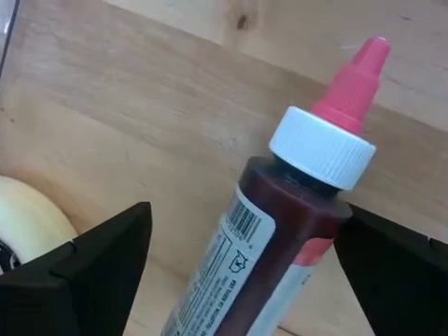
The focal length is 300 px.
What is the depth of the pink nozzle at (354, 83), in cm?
7.9
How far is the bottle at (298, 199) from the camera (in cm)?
8.0
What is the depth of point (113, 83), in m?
0.116
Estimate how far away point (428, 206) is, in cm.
9.9
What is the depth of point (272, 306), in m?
0.086
